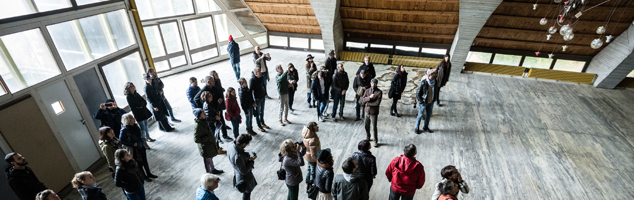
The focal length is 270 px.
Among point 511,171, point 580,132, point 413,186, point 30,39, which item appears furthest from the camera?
point 580,132

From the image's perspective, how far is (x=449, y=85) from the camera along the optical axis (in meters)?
9.70

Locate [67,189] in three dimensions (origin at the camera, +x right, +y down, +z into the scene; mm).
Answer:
(-4449, 1584, 4832)

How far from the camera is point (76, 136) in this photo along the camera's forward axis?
5031 millimetres

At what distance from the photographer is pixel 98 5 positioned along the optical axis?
559 cm

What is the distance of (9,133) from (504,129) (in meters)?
9.86

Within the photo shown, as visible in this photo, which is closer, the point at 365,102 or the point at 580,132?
the point at 365,102

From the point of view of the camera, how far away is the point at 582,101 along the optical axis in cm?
868

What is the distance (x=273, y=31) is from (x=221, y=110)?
8.72 meters

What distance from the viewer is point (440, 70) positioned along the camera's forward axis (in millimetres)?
7402

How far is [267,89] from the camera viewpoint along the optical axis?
355 inches

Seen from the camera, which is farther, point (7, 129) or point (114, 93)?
point (114, 93)

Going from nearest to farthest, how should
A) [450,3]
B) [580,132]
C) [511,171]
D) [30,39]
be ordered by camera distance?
[30,39], [511,171], [580,132], [450,3]

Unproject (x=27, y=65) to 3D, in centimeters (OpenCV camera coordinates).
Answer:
(-465, -56, 436)

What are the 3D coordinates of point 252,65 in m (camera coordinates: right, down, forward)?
(-2.71, -1.43, 11.33)

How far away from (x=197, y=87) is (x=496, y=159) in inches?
264

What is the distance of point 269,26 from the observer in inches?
535

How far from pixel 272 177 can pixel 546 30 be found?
10582mm

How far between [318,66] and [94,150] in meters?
8.22

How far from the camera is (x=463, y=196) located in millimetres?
4809

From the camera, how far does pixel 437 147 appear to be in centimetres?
610

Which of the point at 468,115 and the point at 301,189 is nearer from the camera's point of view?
the point at 301,189

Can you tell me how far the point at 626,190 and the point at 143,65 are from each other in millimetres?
10710
